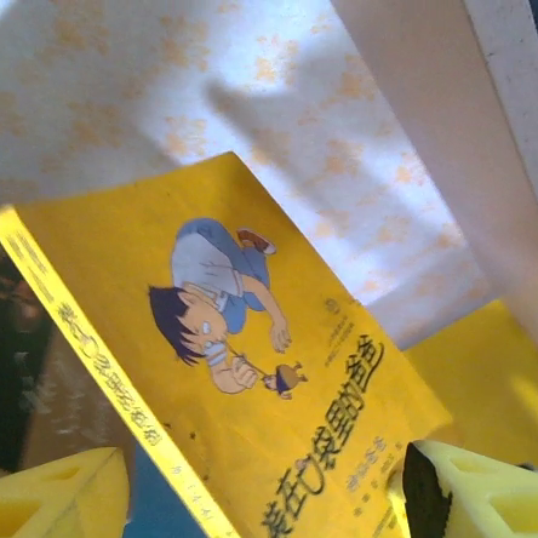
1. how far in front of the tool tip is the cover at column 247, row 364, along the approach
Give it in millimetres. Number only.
92
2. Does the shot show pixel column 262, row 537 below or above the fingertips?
below
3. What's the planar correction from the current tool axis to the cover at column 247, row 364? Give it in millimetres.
10 to the left, then 38 down
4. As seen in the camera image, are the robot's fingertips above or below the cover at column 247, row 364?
below
